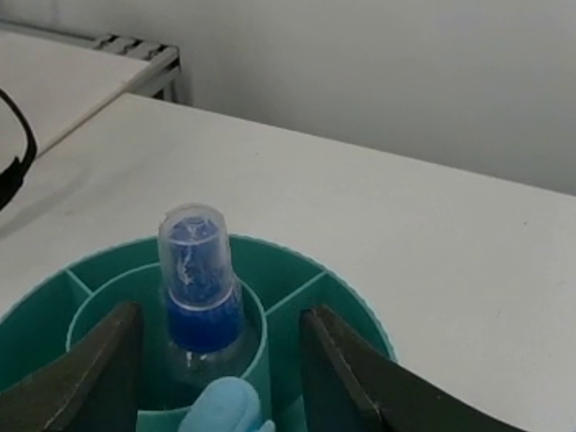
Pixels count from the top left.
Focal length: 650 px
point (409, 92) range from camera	55.4 cm
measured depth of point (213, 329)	18.2 cm
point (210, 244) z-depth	16.8 cm
